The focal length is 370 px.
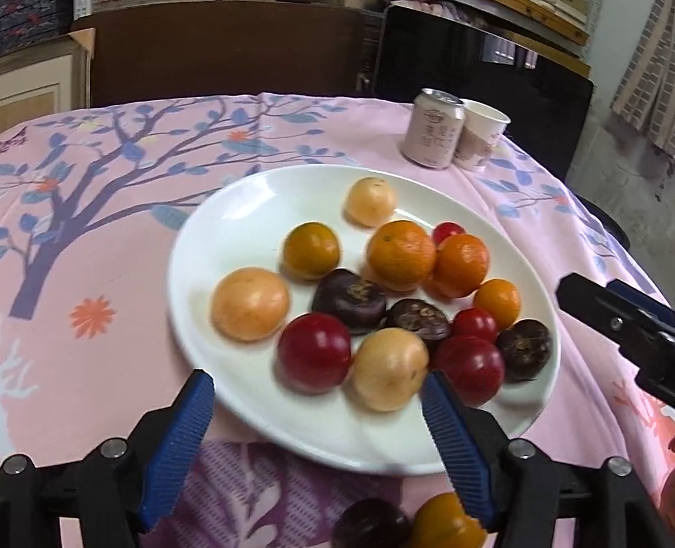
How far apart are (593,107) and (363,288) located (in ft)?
5.496

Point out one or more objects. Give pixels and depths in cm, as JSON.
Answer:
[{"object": "white plate", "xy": [228, 226], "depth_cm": 24.2}, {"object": "pale yellow fruit", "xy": [389, 368], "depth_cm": 16.4}]

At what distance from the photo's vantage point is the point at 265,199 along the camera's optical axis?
0.274 metres

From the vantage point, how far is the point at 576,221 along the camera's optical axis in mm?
380

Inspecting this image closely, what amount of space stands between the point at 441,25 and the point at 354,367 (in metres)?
1.117

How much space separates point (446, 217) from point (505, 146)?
0.327 metres

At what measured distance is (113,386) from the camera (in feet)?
0.542

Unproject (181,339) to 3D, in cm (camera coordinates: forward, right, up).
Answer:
(15.5, -7.2, -3.0)

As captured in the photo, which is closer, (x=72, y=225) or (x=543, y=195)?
(x=72, y=225)

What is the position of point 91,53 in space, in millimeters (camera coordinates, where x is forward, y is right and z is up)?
(723, -686, 640)

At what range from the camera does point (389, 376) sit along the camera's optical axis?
16.3cm

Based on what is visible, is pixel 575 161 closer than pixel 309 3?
No

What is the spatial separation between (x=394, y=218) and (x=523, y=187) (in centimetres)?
24.6

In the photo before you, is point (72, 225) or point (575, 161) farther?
point (575, 161)

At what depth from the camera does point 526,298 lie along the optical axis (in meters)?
0.247

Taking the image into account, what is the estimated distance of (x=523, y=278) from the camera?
258 mm

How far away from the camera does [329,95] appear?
1.066 metres

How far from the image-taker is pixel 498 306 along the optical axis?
0.219 metres
